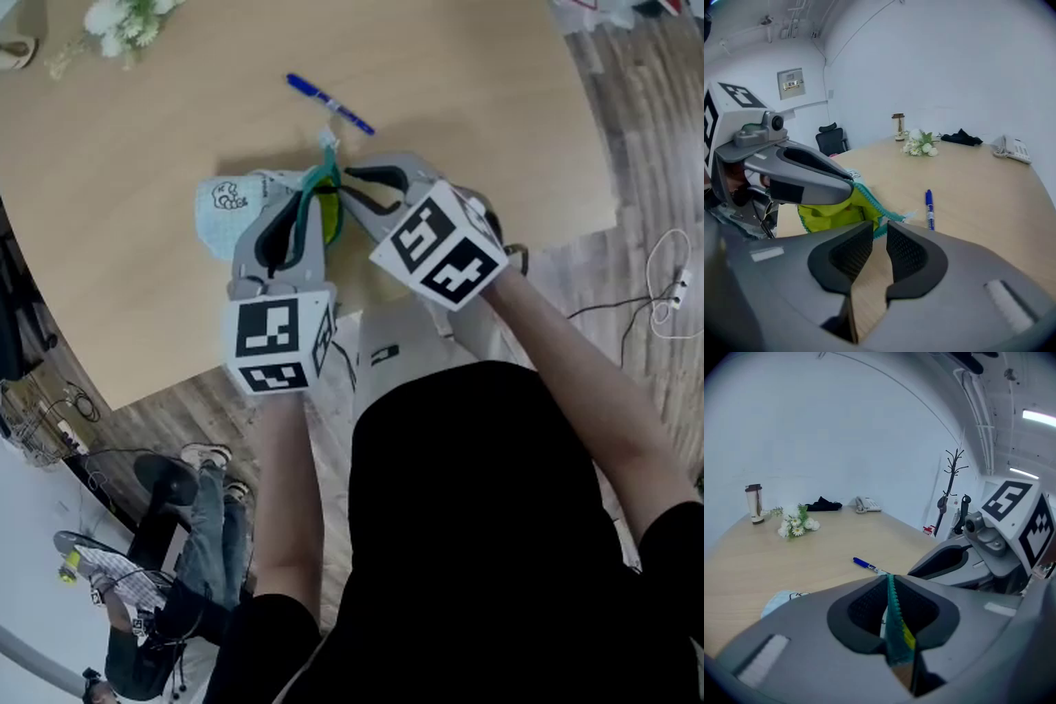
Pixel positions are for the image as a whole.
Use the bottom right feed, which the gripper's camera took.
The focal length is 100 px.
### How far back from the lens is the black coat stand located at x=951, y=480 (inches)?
49.5

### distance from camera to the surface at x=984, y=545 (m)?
0.083

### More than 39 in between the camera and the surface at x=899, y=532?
No

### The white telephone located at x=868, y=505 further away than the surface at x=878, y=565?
Yes

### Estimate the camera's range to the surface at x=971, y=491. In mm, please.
2565

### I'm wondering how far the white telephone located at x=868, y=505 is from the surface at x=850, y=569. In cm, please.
58.9

